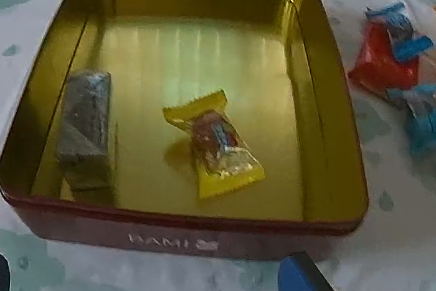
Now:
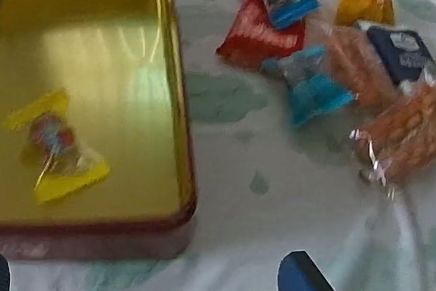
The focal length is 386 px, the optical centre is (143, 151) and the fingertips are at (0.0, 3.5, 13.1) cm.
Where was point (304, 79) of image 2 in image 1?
[425, 112]
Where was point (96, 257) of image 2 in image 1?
[251, 255]
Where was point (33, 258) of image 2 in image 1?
[196, 251]
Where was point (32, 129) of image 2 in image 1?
[197, 126]
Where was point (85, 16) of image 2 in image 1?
[214, 20]
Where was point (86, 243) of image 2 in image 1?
[244, 241]
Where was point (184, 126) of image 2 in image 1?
[355, 143]
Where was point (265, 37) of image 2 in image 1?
[389, 68]
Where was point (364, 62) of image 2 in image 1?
out of view
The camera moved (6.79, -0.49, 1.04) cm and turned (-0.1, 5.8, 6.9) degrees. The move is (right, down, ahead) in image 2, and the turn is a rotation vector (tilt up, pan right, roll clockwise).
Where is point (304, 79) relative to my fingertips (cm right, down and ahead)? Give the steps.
In image 1: (425, 112)
Lens distortion: too large to triangulate
Depth ~ 22.0 cm
Right of the camera ~ 9.9 cm
Down from the camera ~ -4.5 cm
Offset = (right, down, depth) - fingertips = (9.9, -4.5, 22.0) - (0.0, 3.5, 13.1) = (9.9, -8.0, 8.9) cm
Between the fingers? no
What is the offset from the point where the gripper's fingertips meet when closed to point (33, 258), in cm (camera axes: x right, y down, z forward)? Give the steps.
In image 1: (196, 251)
Lens distortion: small
Without the rotation = (196, 251) rotated by (0.1, -5.8, -6.9) degrees = (168, 245)
Parallax in x = 168 - 33 = 135 px
Pixels from centre = 168 - 143 = 25 px
Depth = (focal length * move right - pixels from centre * move ahead) / parallax = (386 * 6.79 - 25 * 1.04) / 135 = (2620.94 - 26) / 135 = 2594.94 / 135 = 19.2 cm
Right of the camera ~ -5.8 cm
Down from the camera ~ 5.6 cm
Offset = (right, down, depth) - fingertips = (-5.8, 5.6, 19.2) - (0.0, 3.5, 13.1) = (-5.8, 2.1, 6.1) cm
Between the fingers? no
